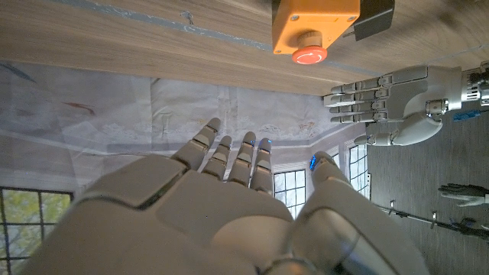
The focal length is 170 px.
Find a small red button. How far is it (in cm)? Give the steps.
Pixel: (311, 54)
Opposite edges: (293, 55), (326, 55)
Span in the image = 326 − 293 = 33 px
Physical span ≈ 3.7 cm
Distance = focal length × physical span ÷ span in the image = 170 × 3.7 ÷ 33 = 19.1 cm
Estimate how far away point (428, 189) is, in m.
1.516
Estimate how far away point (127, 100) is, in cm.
46.4
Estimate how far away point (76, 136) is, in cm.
41.5
